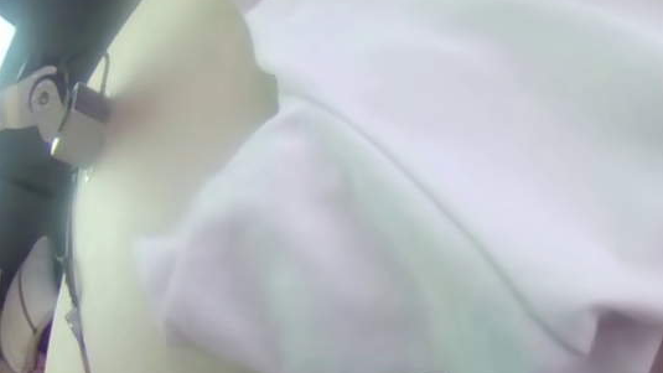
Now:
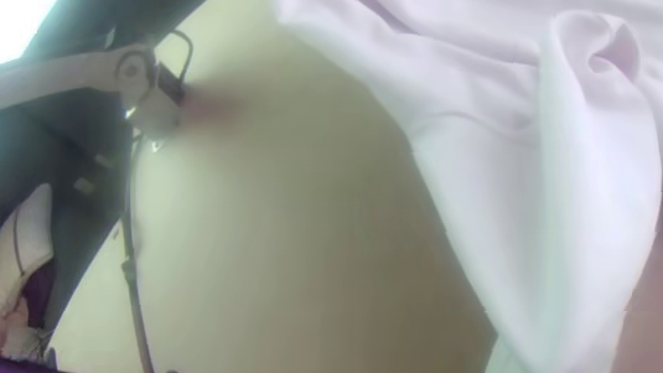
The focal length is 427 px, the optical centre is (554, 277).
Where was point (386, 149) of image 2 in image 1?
hidden
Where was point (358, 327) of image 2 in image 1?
out of view
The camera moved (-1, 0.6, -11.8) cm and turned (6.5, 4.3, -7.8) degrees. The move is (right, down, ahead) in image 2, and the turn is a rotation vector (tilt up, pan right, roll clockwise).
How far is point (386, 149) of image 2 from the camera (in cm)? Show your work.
Match in image 1: hidden, so can't triangulate
Depth ≈ 28.9 cm
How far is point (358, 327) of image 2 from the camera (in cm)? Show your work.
Match in image 1: out of view, so can't triangulate
Depth ≈ 25.4 cm
